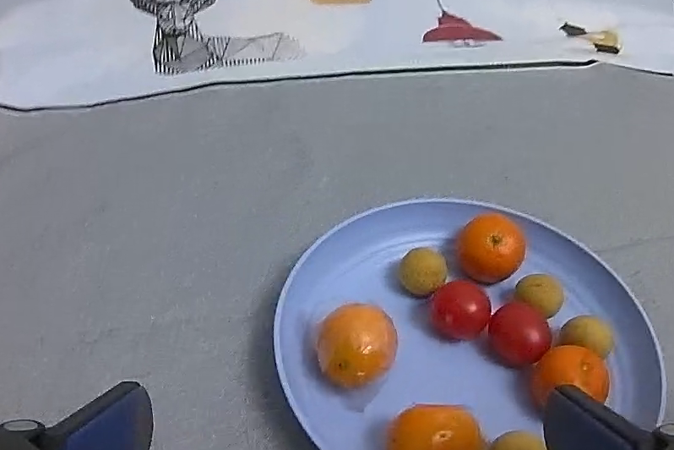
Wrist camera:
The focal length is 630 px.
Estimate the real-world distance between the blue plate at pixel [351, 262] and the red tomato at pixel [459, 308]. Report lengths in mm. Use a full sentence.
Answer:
The red tomato at pixel [459, 308] lies at a distance from the blue plate at pixel [351, 262] of about 67 millimeters.
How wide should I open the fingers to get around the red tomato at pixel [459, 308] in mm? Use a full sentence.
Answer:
The real-world width of the red tomato at pixel [459, 308] is close to 32 millimeters.
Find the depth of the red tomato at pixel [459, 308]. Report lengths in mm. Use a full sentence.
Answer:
The z-distance from the camera to the red tomato at pixel [459, 308] is 316 millimeters.
